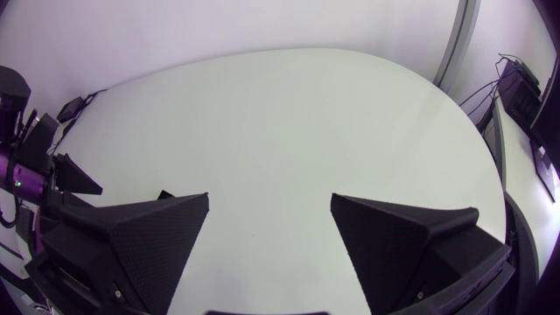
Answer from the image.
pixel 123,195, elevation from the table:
0 centimeters
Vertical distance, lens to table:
32 centimeters
